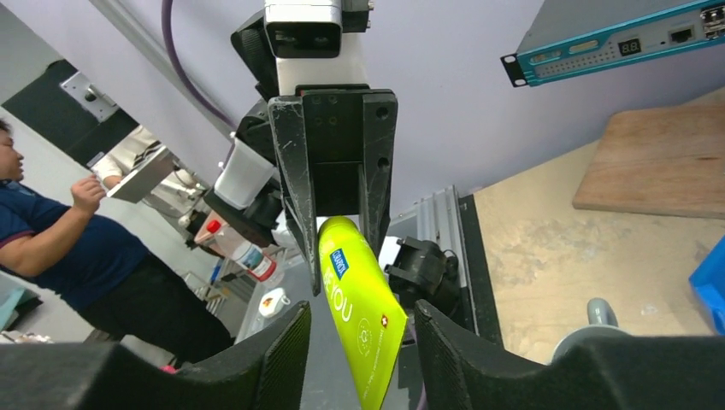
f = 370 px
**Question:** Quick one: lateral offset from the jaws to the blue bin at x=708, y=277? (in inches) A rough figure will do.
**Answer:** Approximately 14 inches to the right.

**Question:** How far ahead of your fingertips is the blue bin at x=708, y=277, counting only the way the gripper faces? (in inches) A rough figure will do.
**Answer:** Close to 6 inches.

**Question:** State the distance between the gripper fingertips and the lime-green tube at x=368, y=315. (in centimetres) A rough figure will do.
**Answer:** The lime-green tube at x=368, y=315 is 1 centimetre away.

